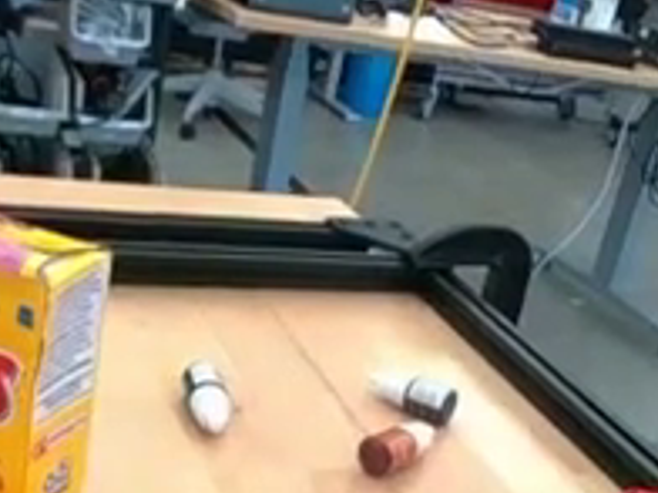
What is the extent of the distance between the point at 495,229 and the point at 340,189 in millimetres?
3038

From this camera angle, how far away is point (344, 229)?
758 mm

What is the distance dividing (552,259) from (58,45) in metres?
1.866

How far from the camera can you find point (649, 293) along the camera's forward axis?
3511 mm

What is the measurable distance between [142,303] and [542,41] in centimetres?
216.3

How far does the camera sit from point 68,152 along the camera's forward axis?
2.289 meters

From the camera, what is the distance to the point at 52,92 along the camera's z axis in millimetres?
2253

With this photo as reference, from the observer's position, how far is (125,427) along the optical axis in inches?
19.67

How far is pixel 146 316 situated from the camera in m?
0.618

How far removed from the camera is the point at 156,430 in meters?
0.502

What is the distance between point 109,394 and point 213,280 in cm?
16.1

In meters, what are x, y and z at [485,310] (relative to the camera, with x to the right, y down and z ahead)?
(0.099, 0.041, 0.684)

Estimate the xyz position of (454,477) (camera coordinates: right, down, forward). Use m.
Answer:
(0.061, 0.112, 0.513)

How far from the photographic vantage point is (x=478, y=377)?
0.628 metres

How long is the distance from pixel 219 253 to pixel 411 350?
135mm

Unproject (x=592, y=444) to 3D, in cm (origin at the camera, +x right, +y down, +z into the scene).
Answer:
(13.9, 10.5, 56.0)

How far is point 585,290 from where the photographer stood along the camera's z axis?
3313mm
